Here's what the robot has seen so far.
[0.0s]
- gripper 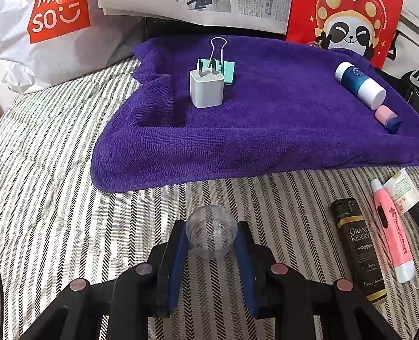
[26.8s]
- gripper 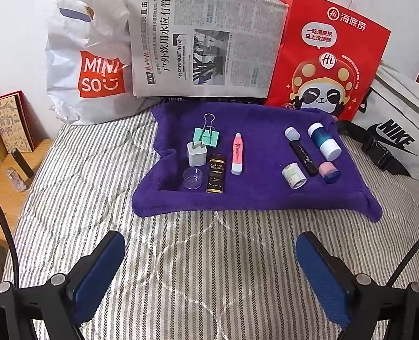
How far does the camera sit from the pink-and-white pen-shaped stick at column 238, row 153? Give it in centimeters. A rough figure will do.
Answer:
35
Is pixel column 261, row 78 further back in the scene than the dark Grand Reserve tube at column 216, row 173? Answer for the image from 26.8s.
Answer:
yes
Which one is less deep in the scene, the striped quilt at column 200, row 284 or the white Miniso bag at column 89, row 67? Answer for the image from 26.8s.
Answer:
striped quilt
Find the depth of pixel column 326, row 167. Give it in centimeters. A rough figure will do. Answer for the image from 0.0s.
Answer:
15
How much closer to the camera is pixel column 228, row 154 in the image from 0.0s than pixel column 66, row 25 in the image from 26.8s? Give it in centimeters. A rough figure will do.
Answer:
7
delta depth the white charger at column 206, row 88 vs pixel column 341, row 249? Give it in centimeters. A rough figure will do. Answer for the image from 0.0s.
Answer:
6
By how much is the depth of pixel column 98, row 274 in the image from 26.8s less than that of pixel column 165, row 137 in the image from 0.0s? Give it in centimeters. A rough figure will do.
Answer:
5
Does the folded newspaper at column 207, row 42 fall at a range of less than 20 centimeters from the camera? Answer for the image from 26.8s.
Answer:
no
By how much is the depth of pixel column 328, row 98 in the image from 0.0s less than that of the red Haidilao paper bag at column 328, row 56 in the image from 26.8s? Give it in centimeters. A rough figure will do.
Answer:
11
